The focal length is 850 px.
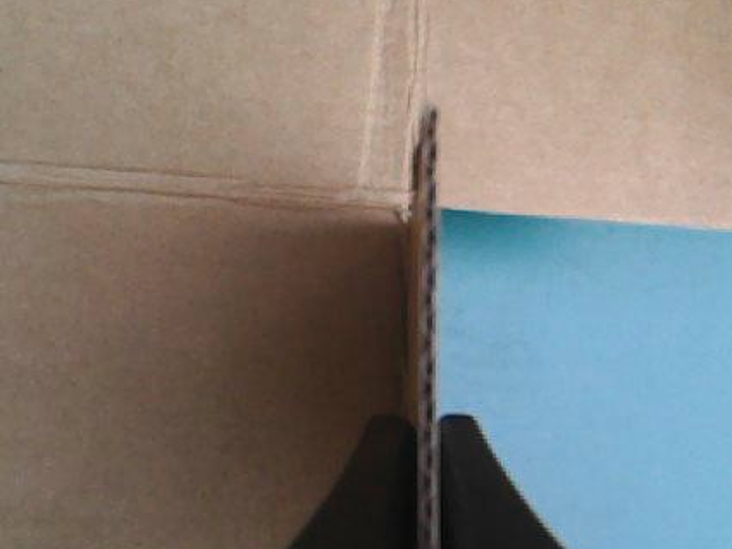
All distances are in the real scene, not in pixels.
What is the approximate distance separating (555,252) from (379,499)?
171 mm

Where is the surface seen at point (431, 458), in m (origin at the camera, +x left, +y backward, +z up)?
(-0.008, -0.104, -0.022)

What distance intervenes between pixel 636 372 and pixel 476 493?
0.182 m

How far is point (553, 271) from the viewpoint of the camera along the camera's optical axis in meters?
0.253

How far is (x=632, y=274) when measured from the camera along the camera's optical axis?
262mm

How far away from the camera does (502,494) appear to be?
3.75 inches

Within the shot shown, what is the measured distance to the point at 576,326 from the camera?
25.5cm

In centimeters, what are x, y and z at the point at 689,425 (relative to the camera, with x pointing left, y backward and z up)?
(-10.3, -26.8, -4.8)

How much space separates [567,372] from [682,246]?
0.058 m

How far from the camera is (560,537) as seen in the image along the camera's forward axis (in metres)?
0.254

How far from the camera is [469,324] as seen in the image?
24.4 centimetres

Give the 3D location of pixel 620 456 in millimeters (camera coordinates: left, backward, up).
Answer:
(-78, -260, -56)

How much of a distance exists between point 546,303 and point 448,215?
1.63 inches

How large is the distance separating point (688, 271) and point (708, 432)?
5.2cm

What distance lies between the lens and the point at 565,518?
0.833 ft

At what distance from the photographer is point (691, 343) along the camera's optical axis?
0.882 feet

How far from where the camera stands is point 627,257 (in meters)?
0.261
